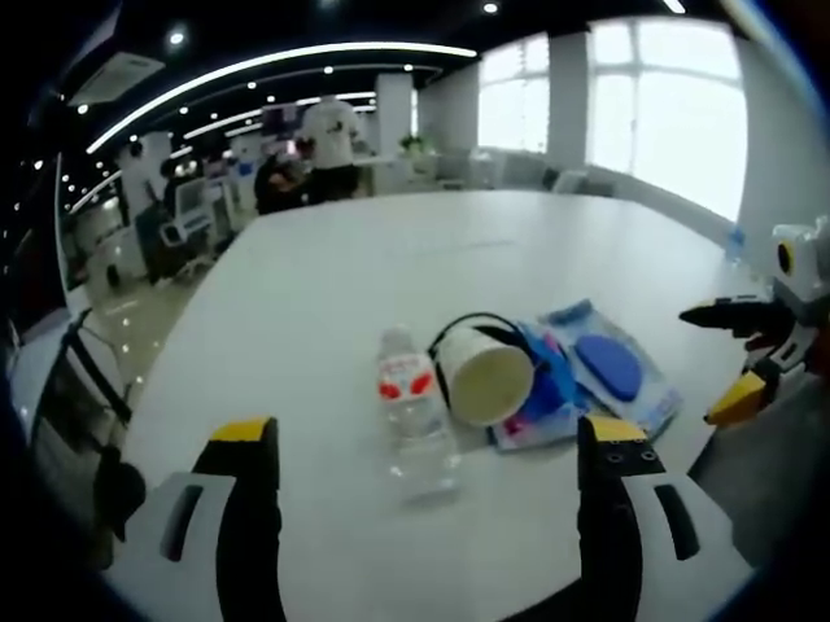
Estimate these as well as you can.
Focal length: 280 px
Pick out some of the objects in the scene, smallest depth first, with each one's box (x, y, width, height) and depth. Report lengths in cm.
white paper cup: [437, 327, 97, 101], 19.9 cm
clear plastic bottle: [377, 327, 83, 172], 20.5 cm
blue plastic package: [489, 323, 101, 128], 20.7 cm
blue plastic package: [540, 299, 142, 138], 22.0 cm
blue oval object: [575, 334, 68, 68], 27.5 cm
office chair: [551, 170, 36, 24], 132.0 cm
office chair: [498, 153, 49, 39], 235.7 cm
green potted plant: [399, 133, 26, 24], 299.2 cm

